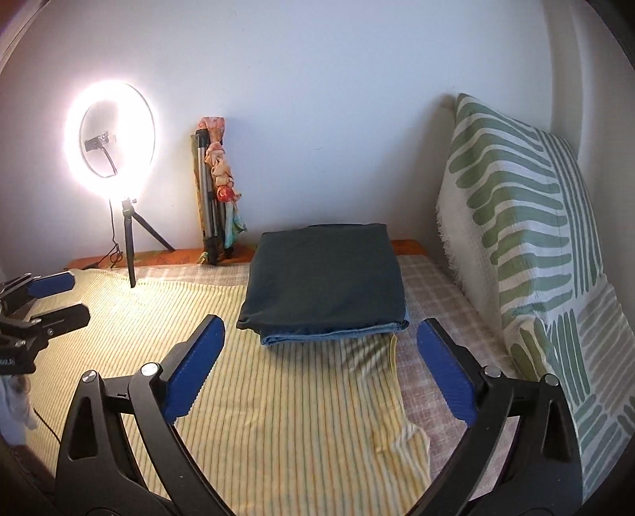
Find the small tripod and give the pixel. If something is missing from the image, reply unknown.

[129, 237]

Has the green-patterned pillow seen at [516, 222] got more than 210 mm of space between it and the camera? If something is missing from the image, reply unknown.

Yes

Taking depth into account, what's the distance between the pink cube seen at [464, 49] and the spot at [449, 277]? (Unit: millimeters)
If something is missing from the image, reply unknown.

unknown

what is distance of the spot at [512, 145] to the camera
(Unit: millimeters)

Approximately 359 mm

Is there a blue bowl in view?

No

